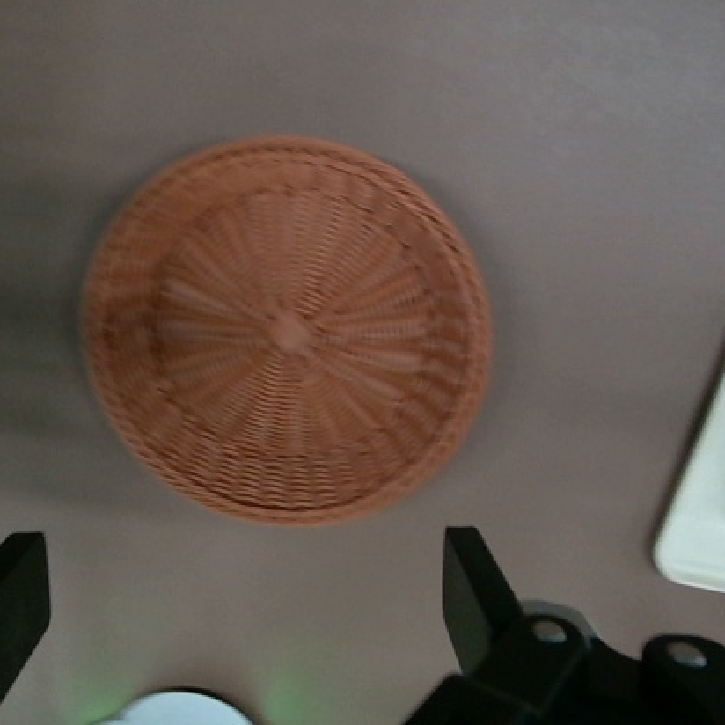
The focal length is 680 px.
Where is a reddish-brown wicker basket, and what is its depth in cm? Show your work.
Location: (287, 310)
Edge pixels: (85, 330), (490, 330)
Size in the image = 490 − 85 = 405 px
Physical size ≈ 29.1 cm
Distance from the camera = focal length × physical size ÷ size in the image = 680 × 29.1 ÷ 405 = 48.9 cm
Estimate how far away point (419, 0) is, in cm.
47.2
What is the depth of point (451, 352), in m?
0.508
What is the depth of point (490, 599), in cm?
11.7
